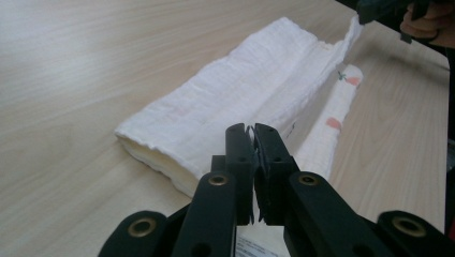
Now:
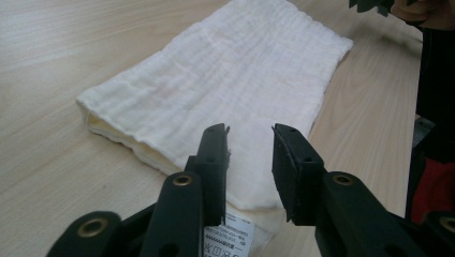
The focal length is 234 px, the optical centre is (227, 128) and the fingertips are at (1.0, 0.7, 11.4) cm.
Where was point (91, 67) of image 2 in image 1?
[137, 106]
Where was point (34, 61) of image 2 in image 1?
[91, 101]
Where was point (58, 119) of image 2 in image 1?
[108, 154]
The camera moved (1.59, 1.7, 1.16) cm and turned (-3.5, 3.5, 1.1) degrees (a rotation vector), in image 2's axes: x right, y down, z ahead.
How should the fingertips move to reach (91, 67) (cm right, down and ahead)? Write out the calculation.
Same point in image 1: (137, 106)
Lens distortion: small
Corrected for the turn = (137, 106) rotated by (3.5, -3.5, -1.1) degrees = (119, 93)
Shift in x = 119 - 91 = 28 px
Pixels from centre = 119 - 227 = -108 px
Depth = (focal length * move right - pixels from centre * move ahead) / shift = (234 * 1.59 - (-108) * 1.16) / 28 = (372.06 - (-125.28)) / 28 = 497.34 / 28 = 17.8 cm
Right of the camera ~ -10.5 cm
Down from the camera ~ -4.7 cm
Offset = (right, down, depth) - fingertips = (-10.5, -4.7, 17.8) - (1.0, 0.7, 11.4) = (-11.5, -5.4, 6.4) cm
Would the fingertips close on that exact spot? no
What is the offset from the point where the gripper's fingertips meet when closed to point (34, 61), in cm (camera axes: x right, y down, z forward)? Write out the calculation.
Same point in image 1: (91, 101)
Lens distortion: small
Corrected for the turn = (91, 101) rotated by (3.5, -3.5, -1.1) degrees = (69, 88)
Shift in x = 69 - 34 = 35 px
Pixels from centre = 69 - 227 = -158 px
Depth = (focal length * move right - pixels from centre * move ahead) / shift = (234 * 1.59 - (-158) * 1.16) / 35 = (372.06 - (-183.28)) / 35 = 555.34 / 35 = 15.9 cm
Right of the camera ~ -13.3 cm
Down from the camera ~ -4.6 cm
Offset = (right, down, depth) - fingertips = (-13.3, -4.6, 15.9) - (1.0, 0.7, 11.4) = (-14.3, -5.3, 4.5) cm
Would the fingertips close on that exact spot? no
